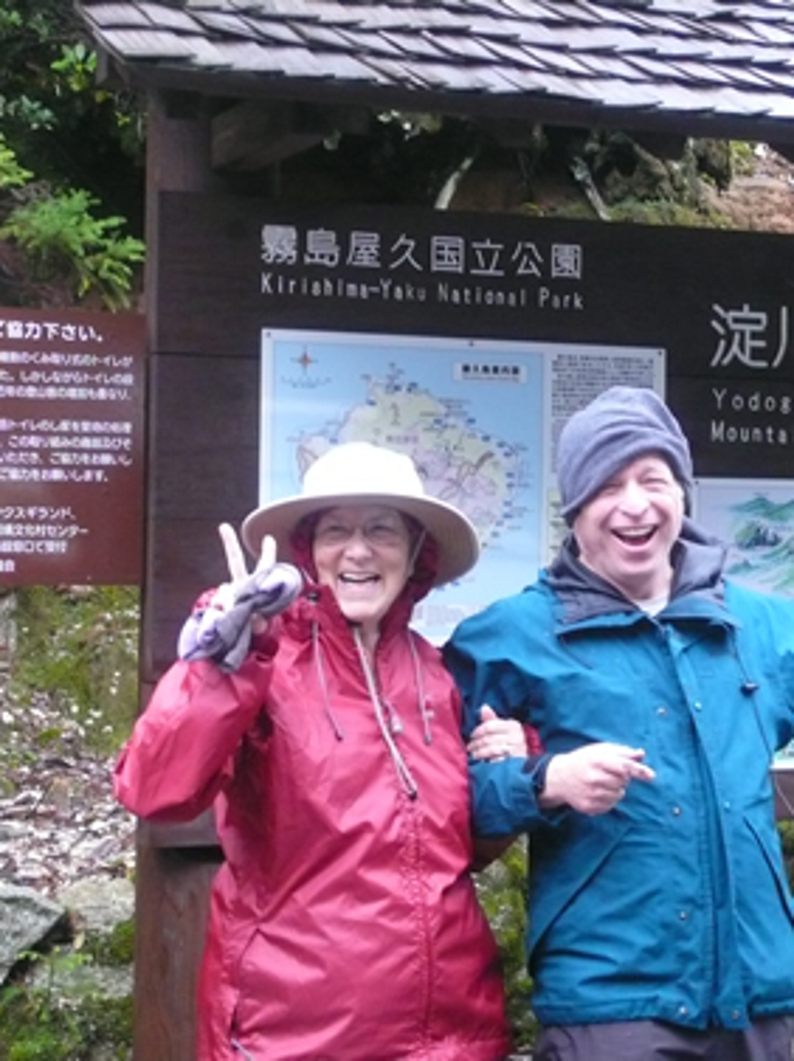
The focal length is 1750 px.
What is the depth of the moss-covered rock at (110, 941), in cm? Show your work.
Edges: (81, 942), (135, 942)
True size: about 18.4 cm
Size in the image = 135 - 81 = 54 px
Distance = focal length * true size / size in the image = 1750 * 18.4 / 54 = 596.3 cm
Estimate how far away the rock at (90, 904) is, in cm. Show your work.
Edges: (55, 897), (135, 897)
True size: about 28.5 cm
Size in the image = 135 - 55 = 80 px
Distance = focal length * true size / size in the image = 1750 * 28.5 / 80 = 623.4 cm
